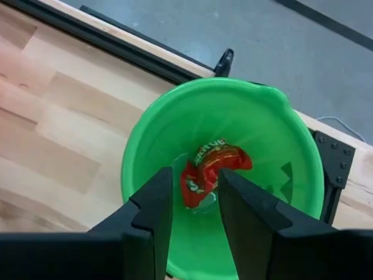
Question for the scene: gripper goes 210 millimeters ahead in its facing direction — is the green bucket at (295, 175) still beyond it?
Answer:
No.
How far sideways must you move the gripper to be aligned with the green bucket at (295, 175) in mm? No need to be exact.
Answer:
99 millimeters to the right.
